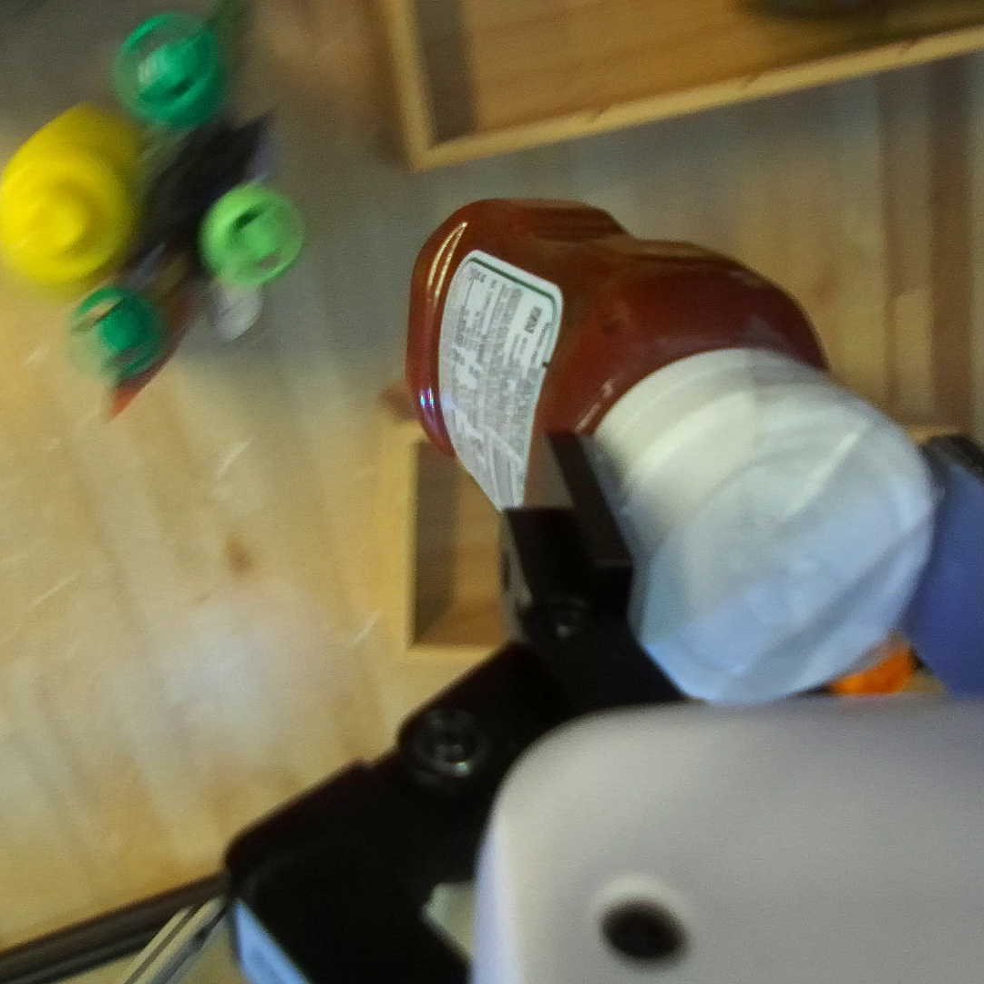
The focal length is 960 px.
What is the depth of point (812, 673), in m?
0.15
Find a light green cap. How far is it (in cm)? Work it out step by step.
Position in the image: (250, 237)
Endpoints: (212, 274), (287, 199)
Size in the image = sqrt((287 - 212)**2 + (274 - 199)**2) = 106 px
Actual size ~ 3.5 cm
Distance = focal length * actual size / size in the image = 960 * 3.5 / 106 = 31.7 cm
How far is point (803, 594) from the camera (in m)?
0.15
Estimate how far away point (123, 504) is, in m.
0.50
